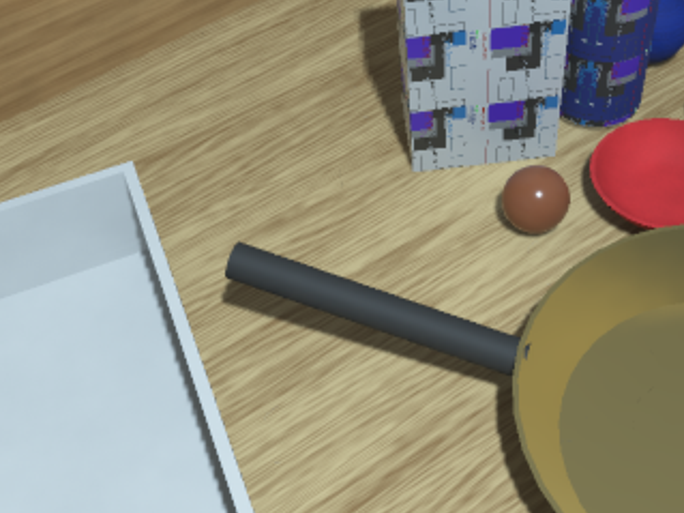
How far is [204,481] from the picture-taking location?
54.2 centimetres

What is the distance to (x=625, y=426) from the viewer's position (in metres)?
0.538

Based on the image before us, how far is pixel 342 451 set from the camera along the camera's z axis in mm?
549

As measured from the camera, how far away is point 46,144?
2.406 ft

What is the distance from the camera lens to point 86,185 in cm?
59.7

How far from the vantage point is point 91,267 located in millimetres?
647

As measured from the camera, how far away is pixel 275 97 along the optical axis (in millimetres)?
744
